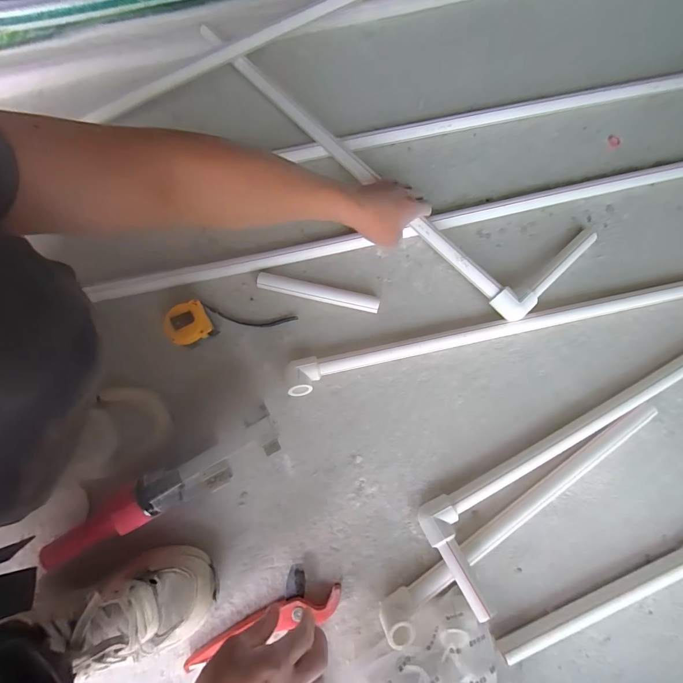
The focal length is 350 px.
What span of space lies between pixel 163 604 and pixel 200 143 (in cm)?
52.2

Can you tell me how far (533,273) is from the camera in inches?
22.02

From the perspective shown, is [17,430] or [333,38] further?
[333,38]

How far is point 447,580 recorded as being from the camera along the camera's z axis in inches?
17.86

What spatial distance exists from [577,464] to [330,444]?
0.345 m

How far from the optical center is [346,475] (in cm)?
51.1

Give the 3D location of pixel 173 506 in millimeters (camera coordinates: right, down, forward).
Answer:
(-239, 234, 498)

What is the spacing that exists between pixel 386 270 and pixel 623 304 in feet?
1.204

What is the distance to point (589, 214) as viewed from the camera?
602 millimetres

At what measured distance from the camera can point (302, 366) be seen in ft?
1.680

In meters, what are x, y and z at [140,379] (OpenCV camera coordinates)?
(-0.318, 0.060, 0.554)

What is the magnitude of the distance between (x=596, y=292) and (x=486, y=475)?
347 mm

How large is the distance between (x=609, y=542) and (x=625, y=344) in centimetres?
29.2

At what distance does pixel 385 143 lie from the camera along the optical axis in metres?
0.635

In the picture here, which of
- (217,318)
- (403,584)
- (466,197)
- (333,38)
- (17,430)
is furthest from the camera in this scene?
(333,38)

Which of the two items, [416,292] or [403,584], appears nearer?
[403,584]

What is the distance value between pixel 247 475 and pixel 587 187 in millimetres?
723

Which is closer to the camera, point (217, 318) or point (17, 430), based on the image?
point (17, 430)

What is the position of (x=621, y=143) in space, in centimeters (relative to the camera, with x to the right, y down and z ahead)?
(50.8, -35.9, 63.6)

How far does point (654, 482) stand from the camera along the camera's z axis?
1.670 ft

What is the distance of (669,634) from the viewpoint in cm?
47.1

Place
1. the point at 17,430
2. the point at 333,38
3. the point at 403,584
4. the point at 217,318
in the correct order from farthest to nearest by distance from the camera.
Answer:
the point at 333,38, the point at 217,318, the point at 403,584, the point at 17,430

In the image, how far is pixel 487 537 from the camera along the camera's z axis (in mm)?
467
